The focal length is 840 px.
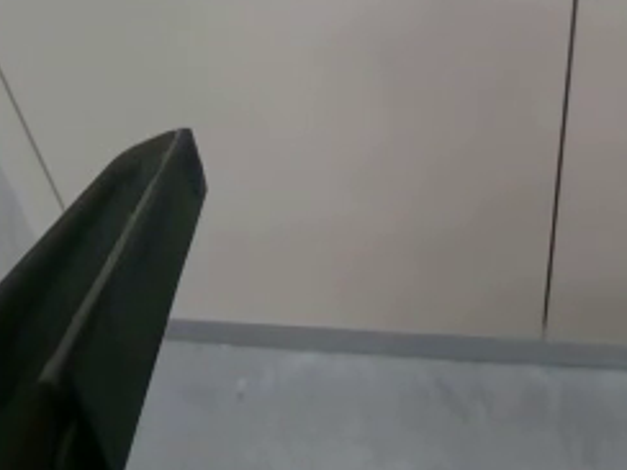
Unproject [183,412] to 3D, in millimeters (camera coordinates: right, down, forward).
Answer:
(-130, 183, 915)

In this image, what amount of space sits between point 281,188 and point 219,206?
0.195 ft

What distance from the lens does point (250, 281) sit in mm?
775

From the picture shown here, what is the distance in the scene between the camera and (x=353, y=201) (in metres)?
0.674

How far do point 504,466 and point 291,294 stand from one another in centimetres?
27.5

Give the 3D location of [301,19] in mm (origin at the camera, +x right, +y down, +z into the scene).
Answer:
(-6, -142, 554)

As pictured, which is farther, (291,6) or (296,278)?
(296,278)

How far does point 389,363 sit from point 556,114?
0.418 meters

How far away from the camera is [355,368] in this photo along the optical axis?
921 mm

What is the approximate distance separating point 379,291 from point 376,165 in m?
0.156

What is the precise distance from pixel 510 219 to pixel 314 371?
0.346 meters

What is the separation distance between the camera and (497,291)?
730mm

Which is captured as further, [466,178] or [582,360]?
[582,360]

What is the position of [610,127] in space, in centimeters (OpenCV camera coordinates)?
(21.0, -7.6, 57.0)

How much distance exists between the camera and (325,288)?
76.8 cm

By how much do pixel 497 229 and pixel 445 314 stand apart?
0.413 feet

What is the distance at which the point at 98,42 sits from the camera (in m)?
0.600

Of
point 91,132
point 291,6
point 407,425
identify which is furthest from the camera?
point 407,425

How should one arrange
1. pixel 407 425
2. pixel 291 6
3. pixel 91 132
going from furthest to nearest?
pixel 407 425, pixel 91 132, pixel 291 6

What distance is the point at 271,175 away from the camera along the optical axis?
2.198ft

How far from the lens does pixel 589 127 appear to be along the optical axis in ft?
1.881

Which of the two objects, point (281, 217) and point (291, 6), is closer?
point (291, 6)

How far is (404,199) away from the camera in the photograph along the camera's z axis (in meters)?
0.662
